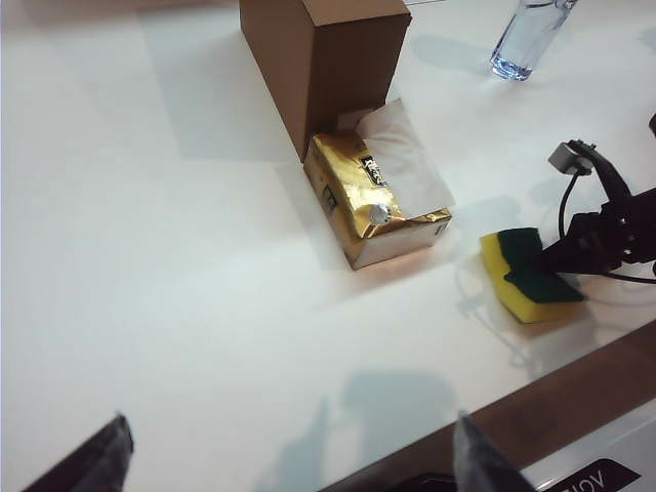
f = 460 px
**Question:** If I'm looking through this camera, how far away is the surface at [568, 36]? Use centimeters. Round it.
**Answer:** 74 centimeters.

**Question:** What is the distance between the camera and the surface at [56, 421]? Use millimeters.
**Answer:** 365 millimeters.

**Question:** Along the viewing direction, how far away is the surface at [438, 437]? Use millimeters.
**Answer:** 414 millimeters.

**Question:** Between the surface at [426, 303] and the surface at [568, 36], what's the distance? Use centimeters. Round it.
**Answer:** 55 centimeters.

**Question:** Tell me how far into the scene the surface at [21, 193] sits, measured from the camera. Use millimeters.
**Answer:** 456 millimeters.

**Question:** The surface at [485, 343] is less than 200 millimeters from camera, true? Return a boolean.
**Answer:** False

